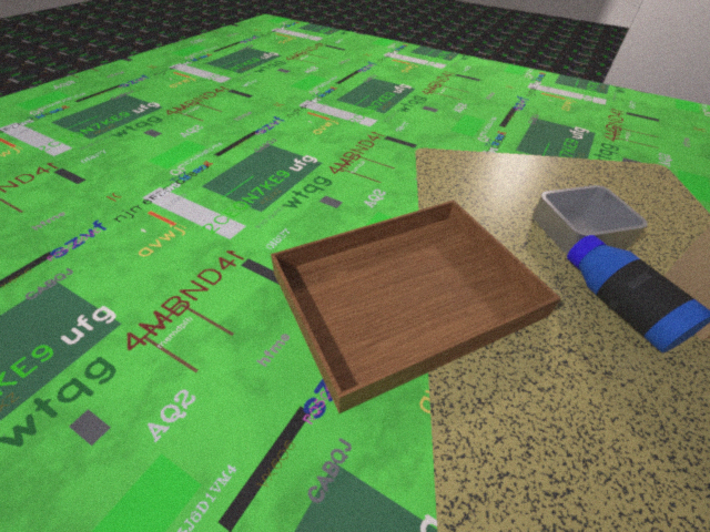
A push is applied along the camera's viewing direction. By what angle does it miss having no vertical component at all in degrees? 46
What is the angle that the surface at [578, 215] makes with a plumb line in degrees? 90
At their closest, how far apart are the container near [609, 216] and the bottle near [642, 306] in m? 0.006
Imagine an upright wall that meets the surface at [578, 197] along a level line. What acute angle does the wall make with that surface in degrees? 0
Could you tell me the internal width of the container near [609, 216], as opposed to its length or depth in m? 0.064
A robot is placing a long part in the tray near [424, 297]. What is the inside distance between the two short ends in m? 0.187
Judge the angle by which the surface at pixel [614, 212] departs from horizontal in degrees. 90
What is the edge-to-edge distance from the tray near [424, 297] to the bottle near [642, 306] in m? 0.043
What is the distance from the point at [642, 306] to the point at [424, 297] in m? 0.163
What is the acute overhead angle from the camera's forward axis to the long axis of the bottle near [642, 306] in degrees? 26
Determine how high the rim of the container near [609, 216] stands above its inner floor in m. 0.023
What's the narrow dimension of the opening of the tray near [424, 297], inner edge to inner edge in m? 0.136
